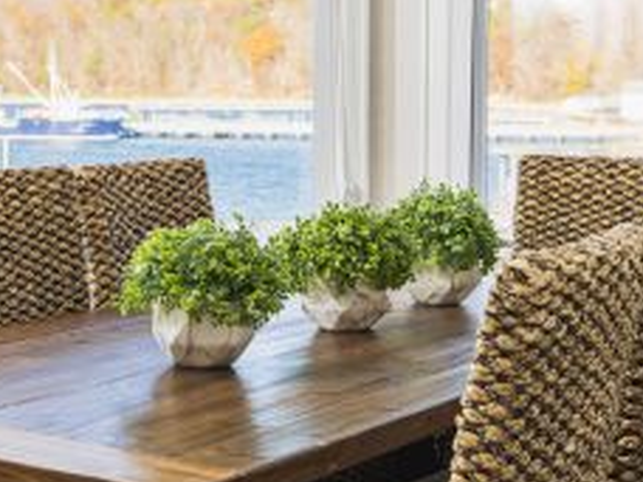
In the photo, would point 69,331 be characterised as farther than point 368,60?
No

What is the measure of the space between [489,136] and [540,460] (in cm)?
309

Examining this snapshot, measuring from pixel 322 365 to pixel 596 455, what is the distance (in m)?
0.78

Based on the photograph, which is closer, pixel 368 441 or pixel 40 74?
pixel 368 441

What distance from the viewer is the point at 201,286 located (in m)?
2.64

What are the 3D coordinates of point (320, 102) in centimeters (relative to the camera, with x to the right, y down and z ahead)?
(-1, -42, 502)

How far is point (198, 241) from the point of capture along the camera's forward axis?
2649mm

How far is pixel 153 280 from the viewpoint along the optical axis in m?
2.65

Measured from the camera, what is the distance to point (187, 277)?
264 cm

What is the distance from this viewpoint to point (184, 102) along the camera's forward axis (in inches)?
198

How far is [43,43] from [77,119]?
0.25 metres

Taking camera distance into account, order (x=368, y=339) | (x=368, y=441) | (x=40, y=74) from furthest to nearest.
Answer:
(x=40, y=74), (x=368, y=339), (x=368, y=441)

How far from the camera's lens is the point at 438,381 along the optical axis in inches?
106

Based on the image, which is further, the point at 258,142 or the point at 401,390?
the point at 258,142

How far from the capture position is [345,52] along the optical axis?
4951 millimetres

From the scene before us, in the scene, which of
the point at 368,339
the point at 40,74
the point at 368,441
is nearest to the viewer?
the point at 368,441

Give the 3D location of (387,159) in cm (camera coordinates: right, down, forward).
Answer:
(20, -25, 503)

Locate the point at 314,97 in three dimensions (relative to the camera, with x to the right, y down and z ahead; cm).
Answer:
(-2, -44, 502)

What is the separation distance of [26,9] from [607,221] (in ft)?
5.95

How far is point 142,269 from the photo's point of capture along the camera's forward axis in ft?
8.70

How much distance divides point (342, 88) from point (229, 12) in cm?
41

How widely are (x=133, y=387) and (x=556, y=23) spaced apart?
8.48ft

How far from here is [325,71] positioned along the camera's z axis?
501 centimetres
